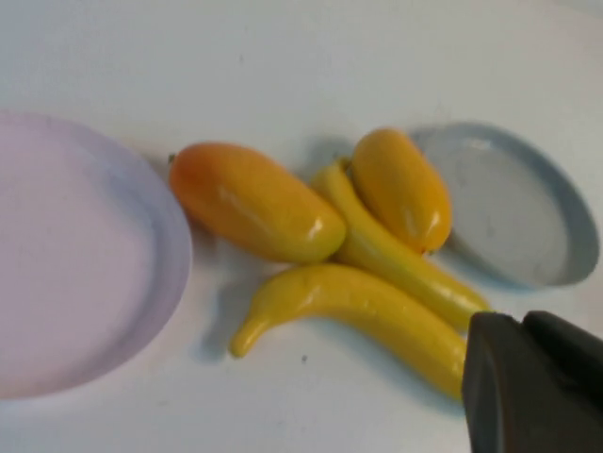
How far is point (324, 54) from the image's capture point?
0.54 m

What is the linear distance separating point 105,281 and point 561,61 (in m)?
0.62

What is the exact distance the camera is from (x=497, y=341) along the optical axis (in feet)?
0.32

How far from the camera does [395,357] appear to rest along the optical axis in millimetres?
381

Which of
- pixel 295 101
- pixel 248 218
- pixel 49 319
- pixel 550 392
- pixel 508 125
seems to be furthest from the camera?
pixel 508 125

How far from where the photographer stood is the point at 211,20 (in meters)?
0.50

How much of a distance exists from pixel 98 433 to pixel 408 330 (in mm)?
187

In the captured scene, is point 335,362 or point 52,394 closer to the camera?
point 52,394

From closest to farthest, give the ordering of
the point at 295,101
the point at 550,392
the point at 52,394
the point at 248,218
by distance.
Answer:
1. the point at 550,392
2. the point at 52,394
3. the point at 248,218
4. the point at 295,101

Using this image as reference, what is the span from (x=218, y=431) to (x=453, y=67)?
0.46m

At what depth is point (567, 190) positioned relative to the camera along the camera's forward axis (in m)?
0.54

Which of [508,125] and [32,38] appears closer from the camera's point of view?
[32,38]

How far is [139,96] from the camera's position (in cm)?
42.2

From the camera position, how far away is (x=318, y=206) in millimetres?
363

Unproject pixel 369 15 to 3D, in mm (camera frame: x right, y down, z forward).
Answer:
(76, -231, 606)

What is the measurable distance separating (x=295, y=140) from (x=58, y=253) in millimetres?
205

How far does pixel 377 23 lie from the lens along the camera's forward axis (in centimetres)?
60.3

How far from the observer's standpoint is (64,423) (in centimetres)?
28.8

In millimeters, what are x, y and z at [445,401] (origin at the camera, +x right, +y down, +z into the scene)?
(97, 110, 377)

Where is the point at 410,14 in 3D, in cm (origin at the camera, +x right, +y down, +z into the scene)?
(12.5, -24.5, 64.0)

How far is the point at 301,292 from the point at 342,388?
68mm

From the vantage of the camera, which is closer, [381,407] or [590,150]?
[381,407]

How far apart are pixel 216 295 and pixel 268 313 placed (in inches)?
1.62
